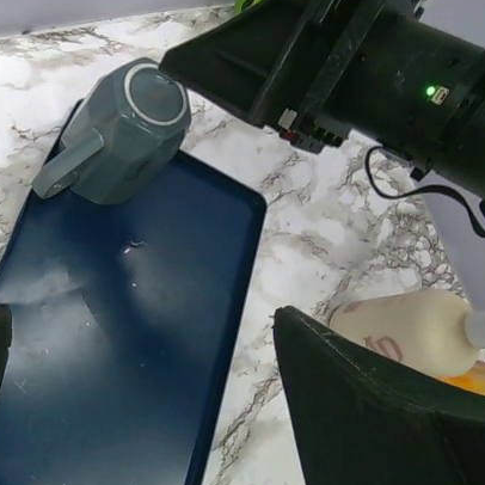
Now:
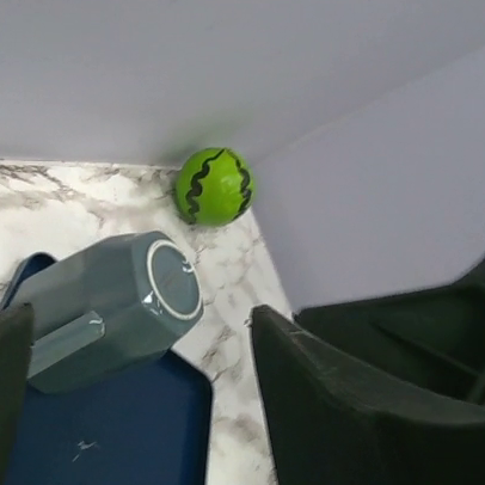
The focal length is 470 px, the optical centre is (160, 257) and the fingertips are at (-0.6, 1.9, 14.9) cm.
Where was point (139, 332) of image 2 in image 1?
[128, 140]
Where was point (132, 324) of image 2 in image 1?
[120, 134]
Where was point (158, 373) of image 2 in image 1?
[202, 187]
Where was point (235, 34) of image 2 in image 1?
out of view
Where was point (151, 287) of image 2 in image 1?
[128, 102]
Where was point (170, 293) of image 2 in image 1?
[148, 105]
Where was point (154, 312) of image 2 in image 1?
[135, 122]
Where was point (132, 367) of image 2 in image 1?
[145, 174]
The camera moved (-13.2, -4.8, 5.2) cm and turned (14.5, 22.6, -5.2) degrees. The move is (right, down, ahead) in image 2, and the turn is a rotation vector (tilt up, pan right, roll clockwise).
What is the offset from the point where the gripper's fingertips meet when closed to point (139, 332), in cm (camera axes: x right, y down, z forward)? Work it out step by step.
In image 1: (128, 140)
Lens distortion: small
Corrected for the turn = (128, 140) rotated by (-14.5, -22.6, 5.2) degrees = (-64, 245)
Disparity in x = -64 − 139 = -203 px
Pixels from centre = -64 − 160 = -224 px
Depth = (focal length × move right − pixels from centre × move ahead) / disparity = (470 × (-13.2) − (-224) × 5.2) / (-203) = (-6204 − (-1164.8)) / (-203) = -5039.2 / (-203) = 24.8 cm
Right of the camera = (x − centre x) × depth / focal length = (139 − 160) × 24.8 / 470 = -1.1 cm
Down from the camera = (y − centre y) × depth / focal length = (332 − 257) × 24.8 / 470 = 4.0 cm
From the fingertips = (right, down, depth) − fingertips = (-1.1, 4.0, 24.8) − (-0.6, 1.9, 14.9) = (-0.5, 2.1, 9.9) cm
If I closed now, would that point be between the fingertips? no
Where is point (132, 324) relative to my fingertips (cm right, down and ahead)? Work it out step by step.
In image 1: (120, 134)
Lens distortion: small
Corrected for the turn = (120, 134) rotated by (-14.5, -22.6, 5.2) degrees = (-72, 238)
Disparity in x = -72 − 132 = -204 px
Pixels from centre = -72 − 160 = -232 px
Depth = (focal length × move right − pixels from centre × move ahead) / disparity = (470 × (-13.2) − (-232) × 5.2) / (-204) = (-6204 − (-1206.4)) / (-204) = -4997.6 / (-204) = 24.5 cm
Right of the camera = (x − centre x) × depth / focal length = (132 − 160) × 24.5 / 470 = -1.5 cm
Down from the camera = (y − centre y) × depth / focal length = (324 − 257) × 24.5 / 470 = 3.5 cm
From the fingertips = (right, down, depth) − fingertips = (-1.5, 3.5, 24.5) − (-0.6, 1.9, 14.9) = (-0.9, 1.6, 9.6) cm
If I closed now, would that point be between the fingertips? no
